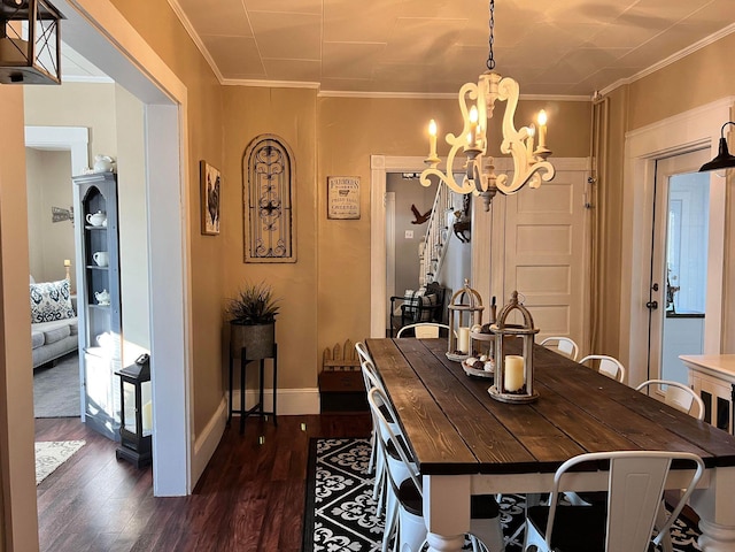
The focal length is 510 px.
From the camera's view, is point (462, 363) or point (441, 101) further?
point (441, 101)

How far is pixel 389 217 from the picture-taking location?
8.34 m

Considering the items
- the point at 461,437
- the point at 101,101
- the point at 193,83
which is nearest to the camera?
the point at 461,437

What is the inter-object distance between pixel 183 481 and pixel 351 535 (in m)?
1.02

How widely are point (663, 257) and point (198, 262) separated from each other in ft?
10.8

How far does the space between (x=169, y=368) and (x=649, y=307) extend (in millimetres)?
3396

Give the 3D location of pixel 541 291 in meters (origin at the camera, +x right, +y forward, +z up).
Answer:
(1.51, 4.41, -0.13)

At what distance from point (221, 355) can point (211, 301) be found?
53 centimetres

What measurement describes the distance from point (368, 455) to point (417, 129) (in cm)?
262

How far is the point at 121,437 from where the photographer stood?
3.28m

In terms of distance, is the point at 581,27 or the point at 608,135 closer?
the point at 581,27

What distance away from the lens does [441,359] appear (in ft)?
8.96

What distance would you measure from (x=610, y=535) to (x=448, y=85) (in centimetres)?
347

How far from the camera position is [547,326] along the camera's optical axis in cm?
444

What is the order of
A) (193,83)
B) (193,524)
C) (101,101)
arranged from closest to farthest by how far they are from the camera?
(193,524)
(193,83)
(101,101)

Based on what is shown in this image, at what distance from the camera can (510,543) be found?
2.34m

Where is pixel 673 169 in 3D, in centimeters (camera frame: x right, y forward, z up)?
(217, 359, 75)

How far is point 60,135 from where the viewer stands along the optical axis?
12.8ft

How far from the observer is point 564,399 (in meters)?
2.02

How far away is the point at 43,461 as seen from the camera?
315 centimetres

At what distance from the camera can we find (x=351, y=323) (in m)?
4.34

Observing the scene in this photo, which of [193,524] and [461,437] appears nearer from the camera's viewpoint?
[461,437]

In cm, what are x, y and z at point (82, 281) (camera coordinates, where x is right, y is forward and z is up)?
(-209, 371, -4)
